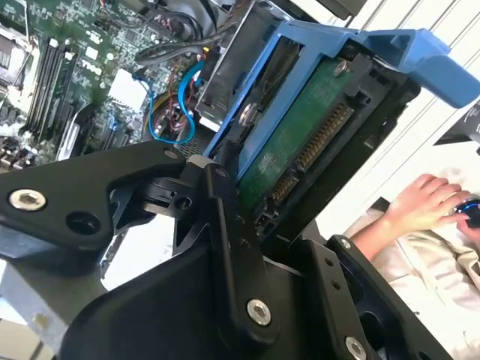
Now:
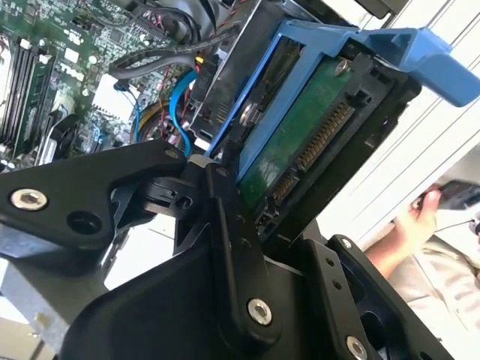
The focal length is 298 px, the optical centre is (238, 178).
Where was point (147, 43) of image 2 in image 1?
[157, 42]
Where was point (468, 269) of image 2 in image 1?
[450, 254]
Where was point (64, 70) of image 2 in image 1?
[84, 66]
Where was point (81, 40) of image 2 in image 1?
[100, 40]
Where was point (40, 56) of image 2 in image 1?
[66, 53]
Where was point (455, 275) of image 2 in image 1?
[437, 259]
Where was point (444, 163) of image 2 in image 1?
[417, 148]
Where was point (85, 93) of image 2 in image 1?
[102, 86]
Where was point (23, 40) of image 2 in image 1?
[52, 40]
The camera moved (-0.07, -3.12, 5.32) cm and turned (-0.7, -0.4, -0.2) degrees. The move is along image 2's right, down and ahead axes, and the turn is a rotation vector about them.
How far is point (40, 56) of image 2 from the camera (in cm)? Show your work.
In image 1: (66, 53)
Lens distortion: small
With the camera's turn undone = (66, 53) rotated by (0.7, 0.4, 0.2) degrees = (68, 49)
Shift in x = 68 - 40 = 28 px
Pixels from centre = 68 - 238 = -170 px
Depth = (focal length * move right - pixels from centre * move ahead) / shift = (298 * (-0.07) - (-170) * 5.32) / 28 = (-20.86 - (-904.4)) / 28 = 883.54 / 28 = 31.6 cm
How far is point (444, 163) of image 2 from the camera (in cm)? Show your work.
In image 1: (417, 148)
Lens distortion: small
With the camera's turn undone = (417, 148) rotated by (0.7, 0.4, 0.2) degrees = (420, 145)
Shift in x = 420 - 444 = -24 px
Pixels from centre = 420 - 238 = 182 px
Depth = (focal length * move right - pixels from centre * move ahead) / shift = (298 * (-0.07) - 182 * 5.32) / (-24) = (-20.86 - 968.24) / (-24) = -989.1 / (-24) = 41.2 cm
